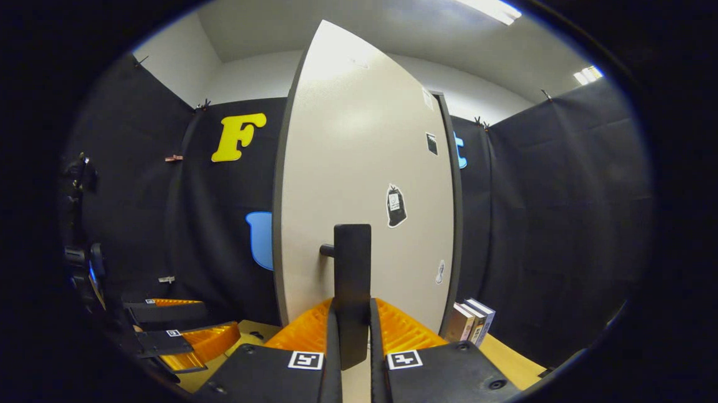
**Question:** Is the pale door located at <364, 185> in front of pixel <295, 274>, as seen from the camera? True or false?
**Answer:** False

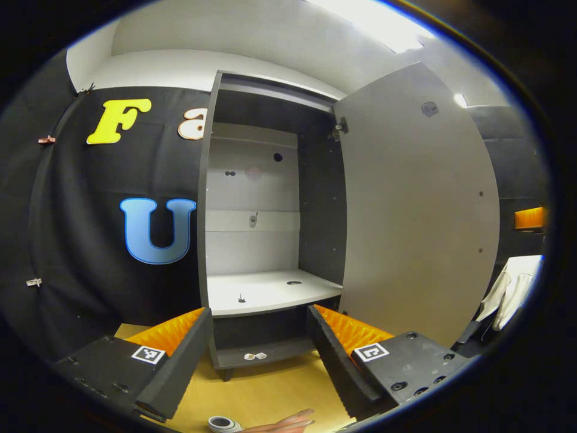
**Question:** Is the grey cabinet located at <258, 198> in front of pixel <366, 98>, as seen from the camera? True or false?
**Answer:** False

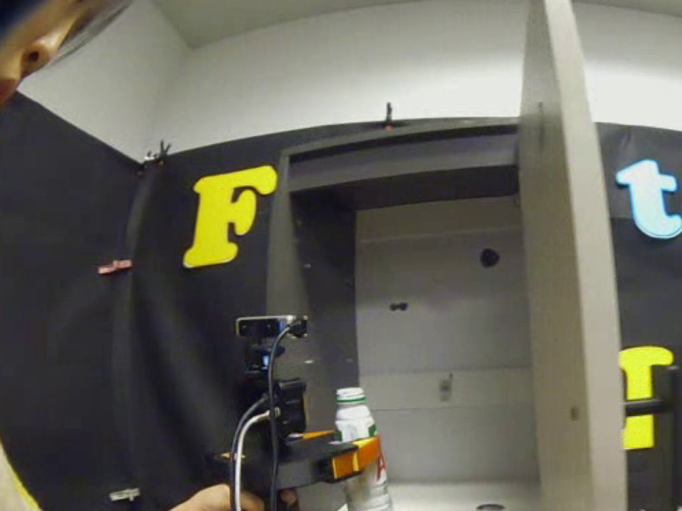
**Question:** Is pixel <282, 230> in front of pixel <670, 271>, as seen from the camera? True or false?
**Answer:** True

